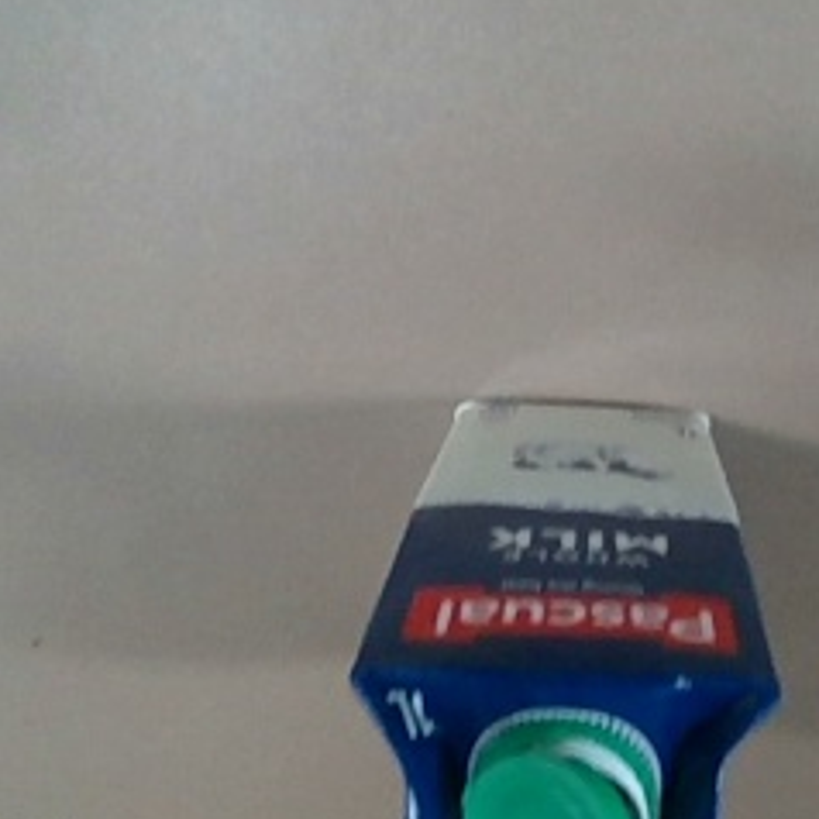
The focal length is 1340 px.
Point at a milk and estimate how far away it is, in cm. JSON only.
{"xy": [569, 745], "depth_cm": 20.8}
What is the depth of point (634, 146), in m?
0.381
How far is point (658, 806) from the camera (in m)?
0.215
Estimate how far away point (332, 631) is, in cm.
41.7
